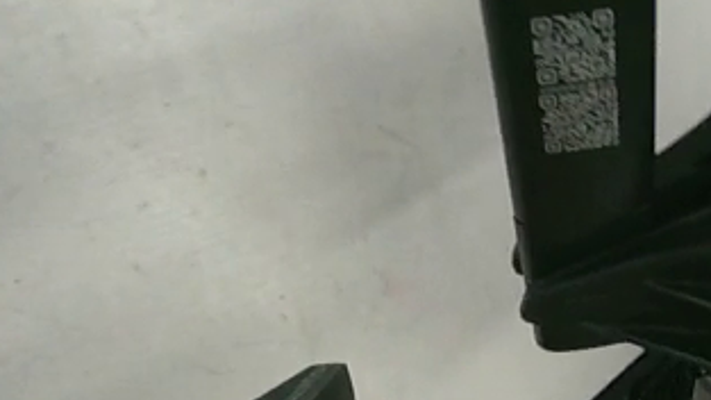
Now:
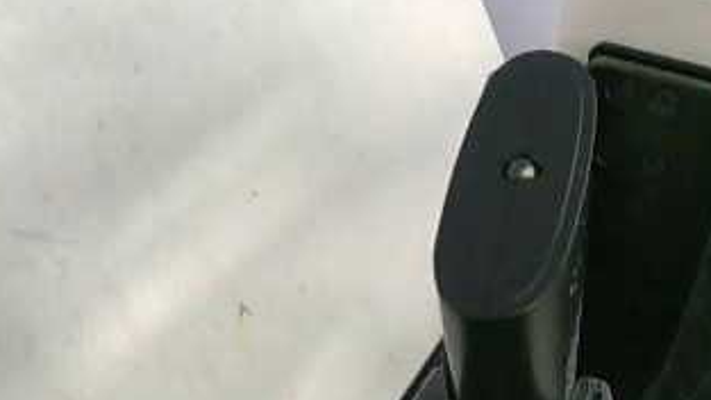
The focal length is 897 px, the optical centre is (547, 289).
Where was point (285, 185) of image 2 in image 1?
hidden
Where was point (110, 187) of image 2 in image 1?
[454, 105]
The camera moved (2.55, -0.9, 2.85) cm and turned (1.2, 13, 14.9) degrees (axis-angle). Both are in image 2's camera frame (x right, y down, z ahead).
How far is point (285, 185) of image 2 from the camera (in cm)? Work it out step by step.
Match in image 1: hidden, so can't triangulate
Depth ≈ 45.8 cm
